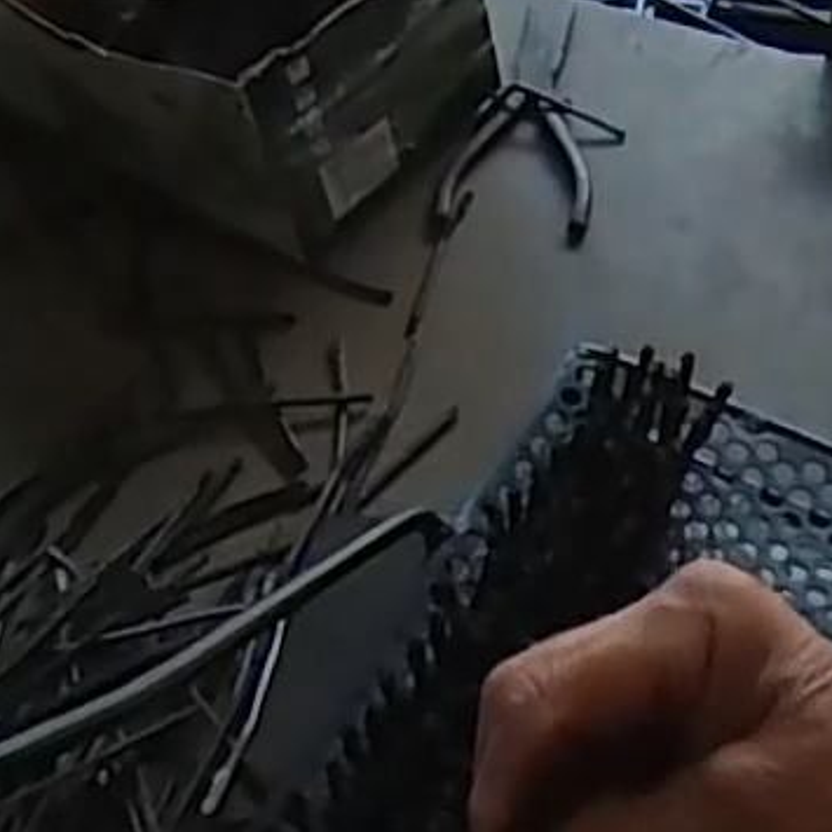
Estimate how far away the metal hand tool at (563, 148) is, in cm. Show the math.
Opposite edges: (433, 235), (608, 128)
True span across the view ≈ 10.7 cm
Apparent span = sqrt((608 - 433)^2 + (235 - 128)^2) = 205 px
Focal length ≈ 1370 px
Distance = focal length * true span / apparent span = 1370 * 10.7 / 205 = 71.5 cm
